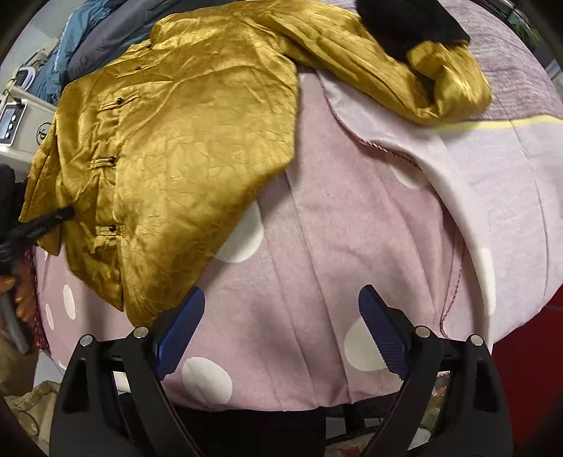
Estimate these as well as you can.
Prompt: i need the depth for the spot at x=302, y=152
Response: ~20cm

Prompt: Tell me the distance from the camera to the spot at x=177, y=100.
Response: ~19cm

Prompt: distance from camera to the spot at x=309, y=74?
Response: ~21cm

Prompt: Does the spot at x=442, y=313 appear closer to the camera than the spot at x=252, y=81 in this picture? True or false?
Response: True

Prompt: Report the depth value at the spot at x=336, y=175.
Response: ~19cm

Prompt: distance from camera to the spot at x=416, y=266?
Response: ~16cm

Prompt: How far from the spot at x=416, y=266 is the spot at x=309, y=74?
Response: ~24cm

